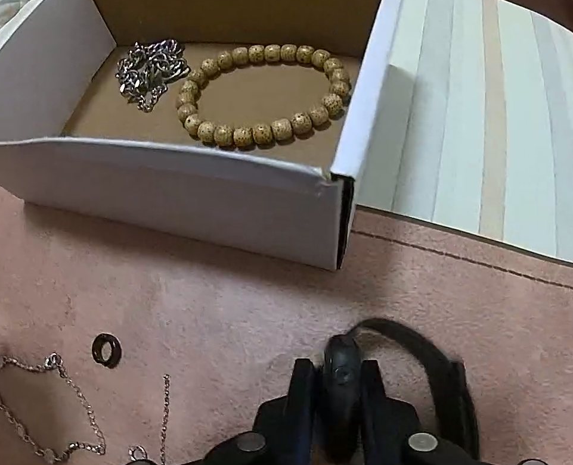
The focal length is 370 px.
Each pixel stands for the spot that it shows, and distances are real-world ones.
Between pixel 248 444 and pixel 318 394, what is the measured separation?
0.034 meters

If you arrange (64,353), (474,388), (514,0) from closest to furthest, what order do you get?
1. (474,388)
2. (64,353)
3. (514,0)

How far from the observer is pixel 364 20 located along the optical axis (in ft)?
0.506

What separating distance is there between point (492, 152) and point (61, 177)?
0.183 metres

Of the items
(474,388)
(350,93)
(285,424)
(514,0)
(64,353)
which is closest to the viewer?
(285,424)

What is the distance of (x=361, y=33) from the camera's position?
163 mm

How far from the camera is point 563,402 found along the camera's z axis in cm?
10.8

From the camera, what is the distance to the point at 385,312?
132 millimetres

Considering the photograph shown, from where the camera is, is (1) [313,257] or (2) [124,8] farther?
(2) [124,8]

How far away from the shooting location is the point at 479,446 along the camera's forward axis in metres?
0.106

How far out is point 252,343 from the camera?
13.3 centimetres

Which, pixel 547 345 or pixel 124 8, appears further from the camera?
pixel 124 8

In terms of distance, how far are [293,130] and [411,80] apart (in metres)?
0.070

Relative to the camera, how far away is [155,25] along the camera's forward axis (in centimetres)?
18.6

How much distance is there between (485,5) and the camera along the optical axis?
198 mm

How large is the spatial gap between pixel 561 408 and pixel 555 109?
16.1cm

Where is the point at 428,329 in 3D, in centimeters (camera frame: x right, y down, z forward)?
(5.3, 3.6, 12.8)

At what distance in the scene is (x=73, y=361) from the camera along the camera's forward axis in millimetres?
138

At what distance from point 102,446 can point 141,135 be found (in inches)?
5.78

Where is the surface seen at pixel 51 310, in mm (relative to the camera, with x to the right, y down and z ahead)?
(-114, 33, 148)

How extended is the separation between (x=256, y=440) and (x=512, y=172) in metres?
0.156

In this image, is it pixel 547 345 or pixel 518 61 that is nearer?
pixel 547 345

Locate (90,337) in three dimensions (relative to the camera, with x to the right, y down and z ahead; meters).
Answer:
(-0.087, 0.043, 0.141)
